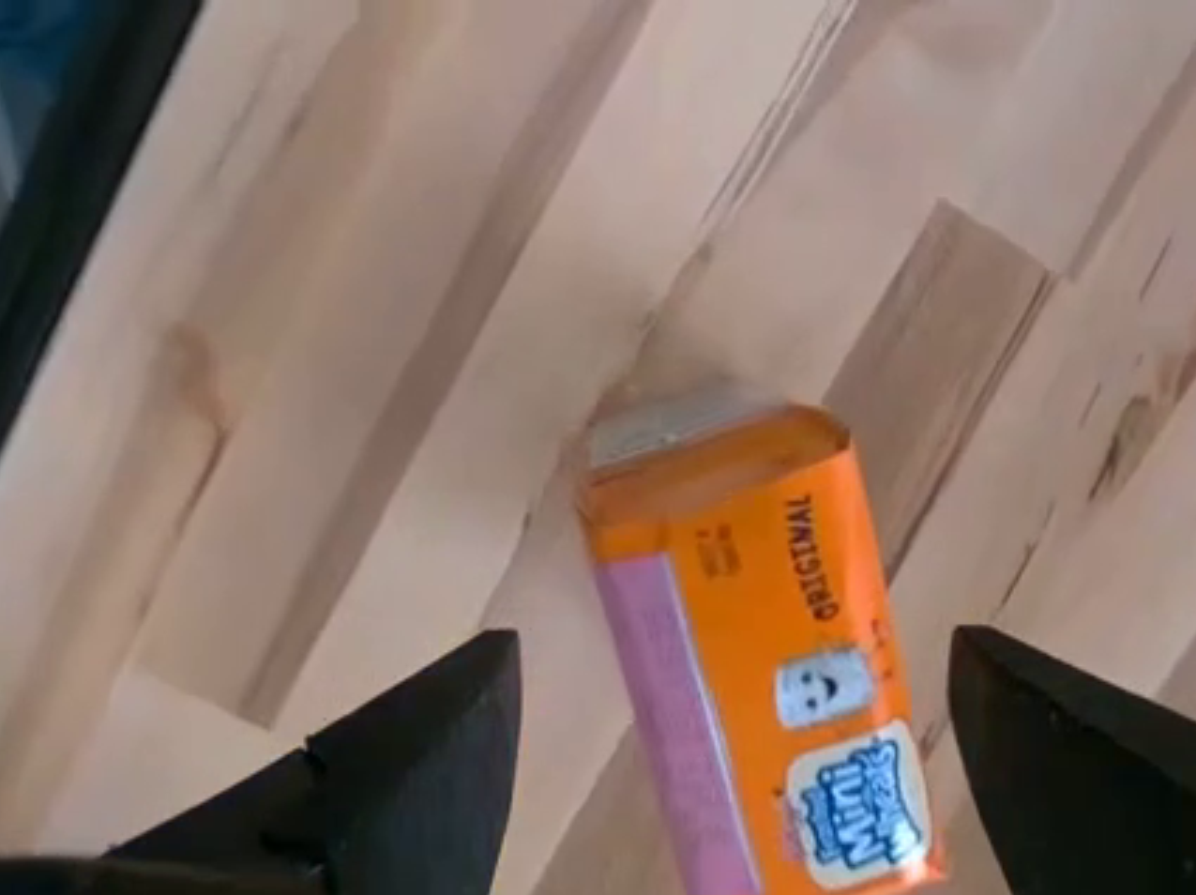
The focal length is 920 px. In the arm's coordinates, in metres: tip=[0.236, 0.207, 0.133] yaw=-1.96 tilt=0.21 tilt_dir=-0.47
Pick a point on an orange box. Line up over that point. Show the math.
Orange box: pixel (727, 519)
Going straight down, the gripper lands at: (733, 625)
Gap right in the image ≈ -0.002 m
Gap up in the image ≈ 0.014 m
Image right, in the arm's axes = (cos(yaw), sin(yaw)) = (cos(-1.96), sin(-1.96)) = (-0.379, -0.925)
Image up, in the arm's axes = (-sin(yaw), cos(yaw)) = (0.925, -0.379)
Move = gap right * image right + gap up * image up = -0.002 * (-0.379, -0.925) + 0.014 * (0.925, -0.379) = (0.014, -0.003) m
Target = tip + move = (0.236, 0.207) + (0.014, -0.003) = (0.250, 0.204) m
Distance to move = sqrt(0.014^2 + (-0.003)^2) = 0.014 m
Already lined up (within 0.02 m)? 0.014 < 0.02, so yes
